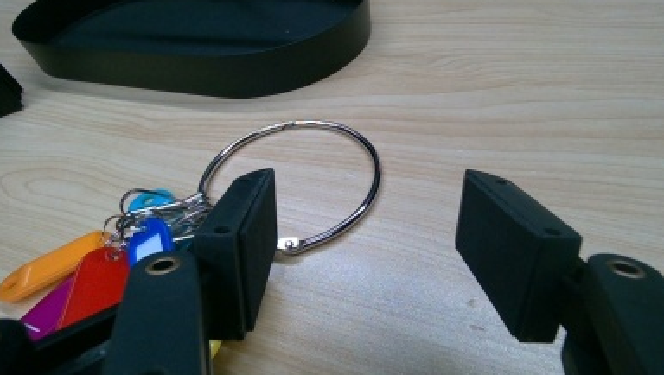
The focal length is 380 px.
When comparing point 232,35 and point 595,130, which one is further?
point 232,35

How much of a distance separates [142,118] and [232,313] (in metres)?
0.204

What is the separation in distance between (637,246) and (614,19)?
18.3 centimetres

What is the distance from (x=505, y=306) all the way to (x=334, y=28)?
0.190 m

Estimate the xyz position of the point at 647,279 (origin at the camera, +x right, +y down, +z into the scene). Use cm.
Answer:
(5.3, 1.5, 6.2)

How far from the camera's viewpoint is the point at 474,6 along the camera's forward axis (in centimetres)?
27.9

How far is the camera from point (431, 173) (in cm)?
17.5

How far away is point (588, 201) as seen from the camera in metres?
0.154

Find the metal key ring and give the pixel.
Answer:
(334, 199)

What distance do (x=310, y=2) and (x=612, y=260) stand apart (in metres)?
0.306

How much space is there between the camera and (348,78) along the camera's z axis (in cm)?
23.6

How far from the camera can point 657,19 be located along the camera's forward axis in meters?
0.235

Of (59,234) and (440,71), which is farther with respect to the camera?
(440,71)

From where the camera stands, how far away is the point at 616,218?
0.146m

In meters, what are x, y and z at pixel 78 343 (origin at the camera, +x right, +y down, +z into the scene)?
(-0.043, 0.027, 0.065)

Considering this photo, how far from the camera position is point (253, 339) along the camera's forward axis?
0.134 m

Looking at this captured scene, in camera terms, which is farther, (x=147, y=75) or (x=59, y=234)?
(x=147, y=75)

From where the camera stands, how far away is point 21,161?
0.737 feet
